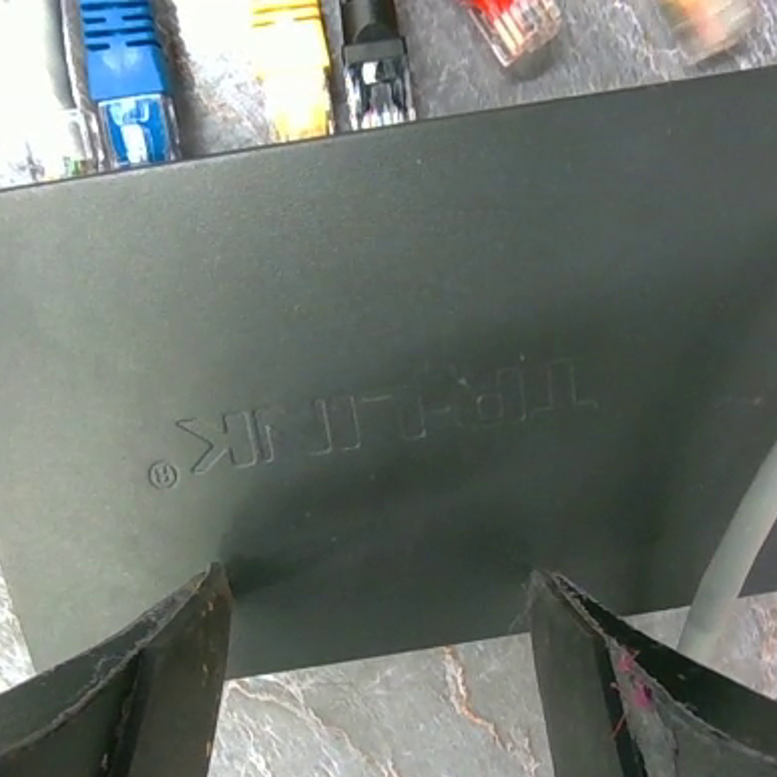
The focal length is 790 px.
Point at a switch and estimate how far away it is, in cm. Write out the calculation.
Position in the image: (354, 362)
Edges: (344, 136), (427, 647)
Apparent size = √((427 - 344)² + (647 - 136)²) = 518 px
True size ≈ 9.8 cm
Distance = focal length · true size / apparent size = 790 · 9.8 / 518 = 14.9 cm
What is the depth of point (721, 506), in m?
0.156
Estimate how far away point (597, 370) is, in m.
0.146
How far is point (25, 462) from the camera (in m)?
0.146
